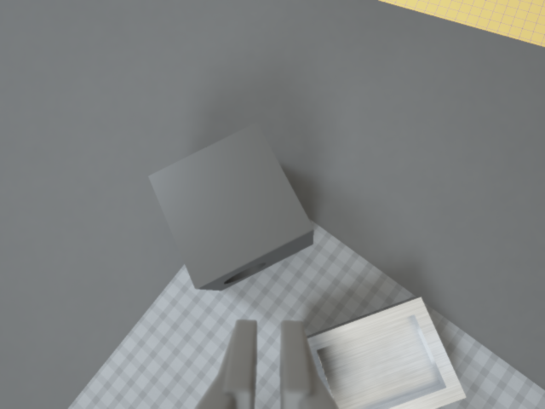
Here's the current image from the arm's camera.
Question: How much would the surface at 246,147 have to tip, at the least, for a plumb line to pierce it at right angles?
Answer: 0°.

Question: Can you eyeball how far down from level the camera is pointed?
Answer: 75°.

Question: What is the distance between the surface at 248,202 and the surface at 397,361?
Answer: 0.135 metres.

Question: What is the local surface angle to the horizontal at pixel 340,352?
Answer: 0°.

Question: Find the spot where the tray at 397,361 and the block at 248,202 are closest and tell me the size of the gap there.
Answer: 0.052 metres.

